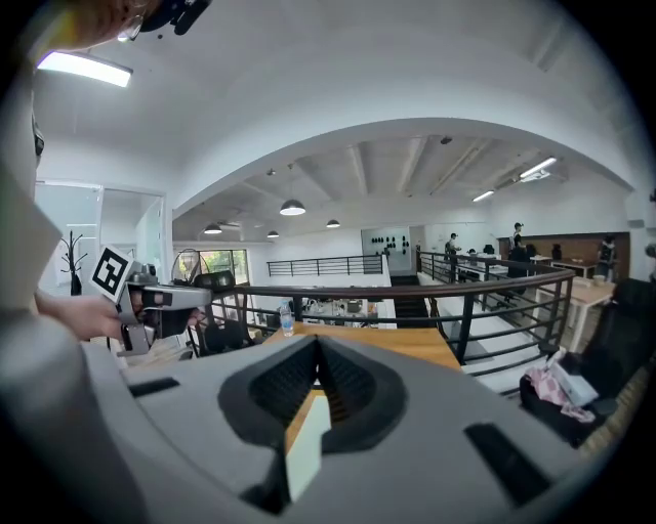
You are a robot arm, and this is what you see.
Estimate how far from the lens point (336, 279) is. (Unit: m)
The camera is separated from point (336, 279) by 6.994 m.
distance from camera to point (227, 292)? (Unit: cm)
Along the camera's viewing axis, point (227, 292) is 123.0 cm out.
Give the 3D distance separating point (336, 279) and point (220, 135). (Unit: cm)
A string stretched from point (336, 279) to point (220, 135) would measure 641.6 cm.
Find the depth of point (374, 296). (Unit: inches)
Measured from the camera, point (374, 296) is 39.6 in away.
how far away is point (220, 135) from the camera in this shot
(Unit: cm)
In this image, the depth of point (220, 135) is roughly 142.9 cm.
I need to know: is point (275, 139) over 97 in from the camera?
No
